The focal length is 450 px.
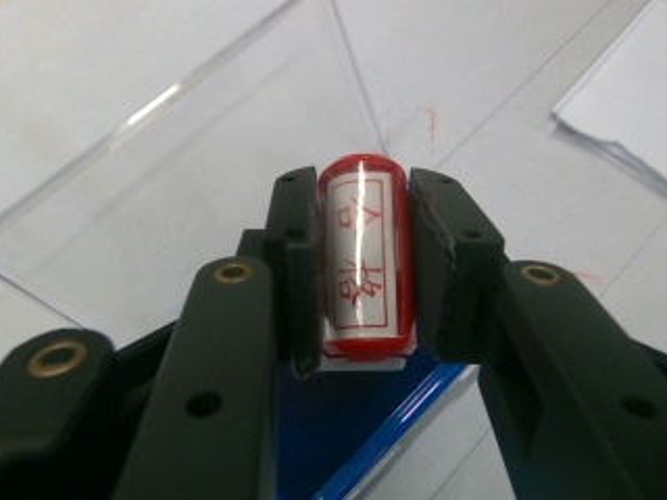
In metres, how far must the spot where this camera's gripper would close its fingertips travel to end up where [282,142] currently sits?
0.140

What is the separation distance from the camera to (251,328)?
0.067m

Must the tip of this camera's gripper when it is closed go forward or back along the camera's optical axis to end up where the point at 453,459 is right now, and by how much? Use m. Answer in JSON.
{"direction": "forward", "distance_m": 0.065}

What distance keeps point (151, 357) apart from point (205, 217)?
0.154 meters

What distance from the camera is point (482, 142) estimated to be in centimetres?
22.4

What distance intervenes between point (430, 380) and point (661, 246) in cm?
12.1

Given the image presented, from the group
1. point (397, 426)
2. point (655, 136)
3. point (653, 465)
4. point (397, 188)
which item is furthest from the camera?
point (655, 136)

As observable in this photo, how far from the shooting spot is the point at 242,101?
0.811ft

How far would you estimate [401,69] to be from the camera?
0.806 ft

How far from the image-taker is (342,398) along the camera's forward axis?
0.561ft

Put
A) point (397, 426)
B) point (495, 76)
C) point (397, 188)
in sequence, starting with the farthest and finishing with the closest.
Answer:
1. point (495, 76)
2. point (397, 426)
3. point (397, 188)

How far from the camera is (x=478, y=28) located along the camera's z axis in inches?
9.90

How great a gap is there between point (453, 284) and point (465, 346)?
14 mm

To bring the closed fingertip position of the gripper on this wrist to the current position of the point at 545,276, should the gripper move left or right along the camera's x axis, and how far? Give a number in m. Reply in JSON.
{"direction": "right", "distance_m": 0.034}

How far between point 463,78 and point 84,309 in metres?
0.222

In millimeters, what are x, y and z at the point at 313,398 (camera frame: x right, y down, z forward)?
(-8, 57, 172)

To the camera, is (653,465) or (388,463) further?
(388,463)

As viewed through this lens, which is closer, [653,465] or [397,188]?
[653,465]

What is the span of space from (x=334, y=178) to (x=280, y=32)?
7.62 inches

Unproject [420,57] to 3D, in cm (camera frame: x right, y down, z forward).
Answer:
(4.7, -10.6, 24.8)

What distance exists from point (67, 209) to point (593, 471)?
24.9 centimetres

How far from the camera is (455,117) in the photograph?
9.08 inches

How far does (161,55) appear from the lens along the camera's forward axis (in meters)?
0.265

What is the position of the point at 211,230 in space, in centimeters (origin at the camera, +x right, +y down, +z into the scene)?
(-5.9, -1.0, 21.9)

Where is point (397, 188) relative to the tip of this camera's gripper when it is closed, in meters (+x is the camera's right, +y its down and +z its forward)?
(0.011, -0.010, -0.001)

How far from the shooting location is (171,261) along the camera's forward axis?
215 millimetres

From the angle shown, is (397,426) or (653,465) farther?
(397,426)
